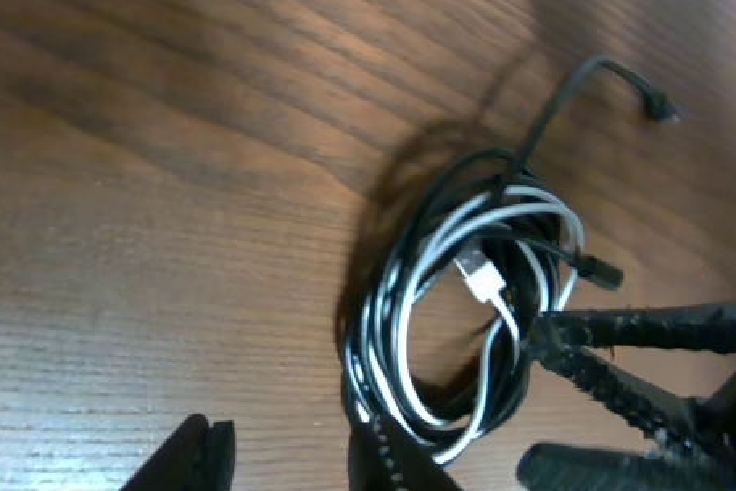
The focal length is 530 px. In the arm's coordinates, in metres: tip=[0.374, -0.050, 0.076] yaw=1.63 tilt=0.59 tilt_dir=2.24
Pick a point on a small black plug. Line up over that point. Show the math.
Small black plug: at (595, 268)
Spot straight below the gripper: (162, 330)
Gap right in the image ≈ 0.186 m
Gap up in the image ≈ 0.013 m
Image right, in the arm's axes = (cos(yaw), sin(yaw)) = (cos(1.63), sin(1.63)) = (-0.059, 0.998)
Image up, in the arm's axes = (-sin(yaw), cos(yaw)) = (-0.998, -0.059)
Move = gap right * image right + gap up * image up = 0.186 * (-0.059, 0.998) + 0.013 * (-0.998, -0.059) = (-0.024, 0.185) m
New position = tip + move = (0.374, -0.050) + (-0.024, 0.185) = (0.350, 0.135) m
Length of the move = sqrt((-0.024)^2 + 0.185^2) = 0.187 m
Lined up to begin with (within 0.02 m)? 0.187 >= 0.02, so no
